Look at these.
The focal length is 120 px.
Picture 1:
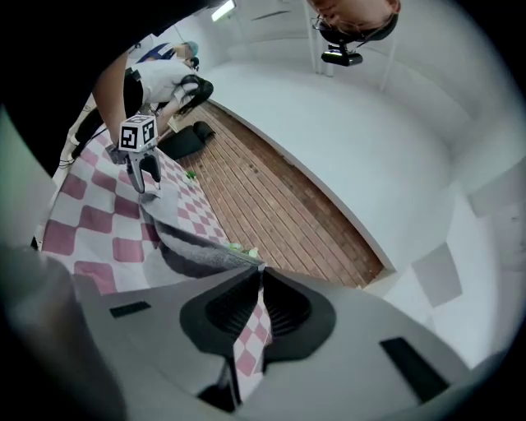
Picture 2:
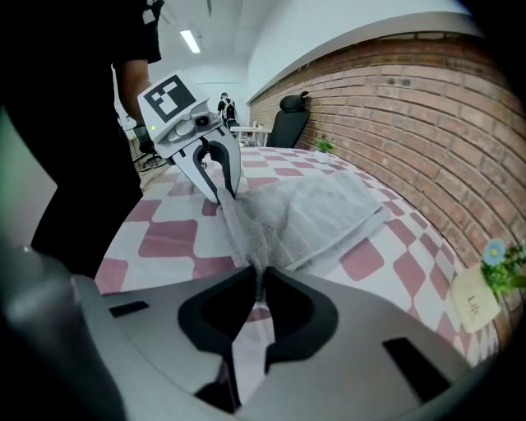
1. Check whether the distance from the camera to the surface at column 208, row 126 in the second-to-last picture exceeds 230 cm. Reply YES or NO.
NO
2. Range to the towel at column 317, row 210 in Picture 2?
20.3 cm
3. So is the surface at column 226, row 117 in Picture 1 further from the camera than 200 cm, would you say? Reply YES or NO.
NO
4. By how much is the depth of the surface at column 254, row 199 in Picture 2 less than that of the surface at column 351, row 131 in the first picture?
49.1 cm
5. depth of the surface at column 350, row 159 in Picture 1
64.9 cm
